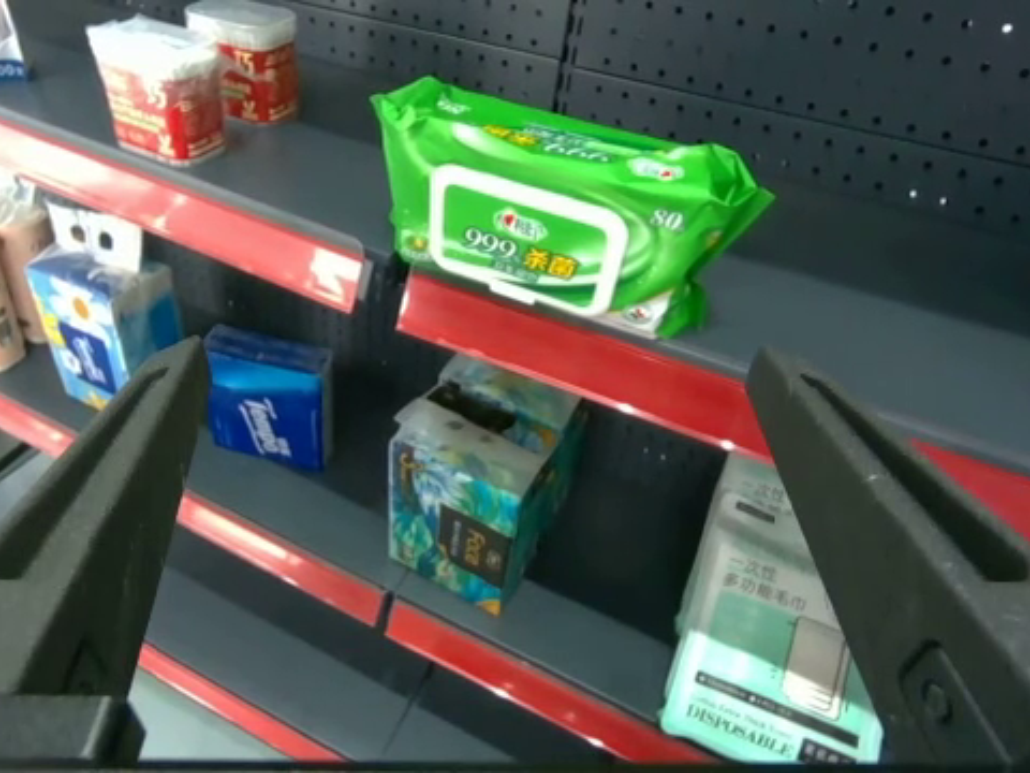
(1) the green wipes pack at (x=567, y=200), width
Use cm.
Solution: About 10.4 cm, judging by the image.
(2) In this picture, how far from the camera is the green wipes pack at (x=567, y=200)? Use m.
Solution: Roughly 0.368 m from the viewpoint.
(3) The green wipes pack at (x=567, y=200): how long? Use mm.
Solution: close to 193 mm
